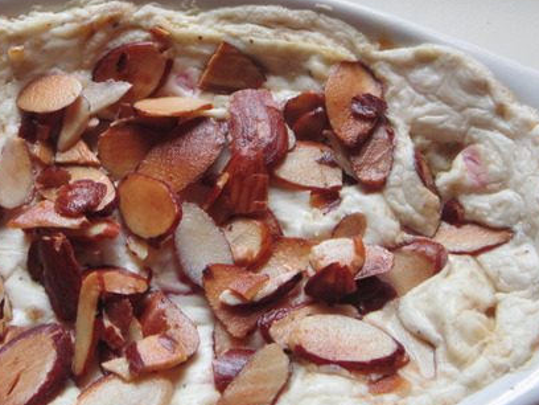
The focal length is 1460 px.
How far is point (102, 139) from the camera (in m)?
0.31
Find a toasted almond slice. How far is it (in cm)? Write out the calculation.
Location: (345, 343)
Opposite edges: (291, 332), (404, 356)
Apparent span = sqrt((404 - 291)**2 + (356 - 332)**2) = 116 px
Physical span ~ 2.2 cm
Depth = focal length * physical span / apparent span = 1460 * 2.2 / 116 = 27.7 cm
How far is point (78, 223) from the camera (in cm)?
29.5
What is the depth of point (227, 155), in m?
0.31
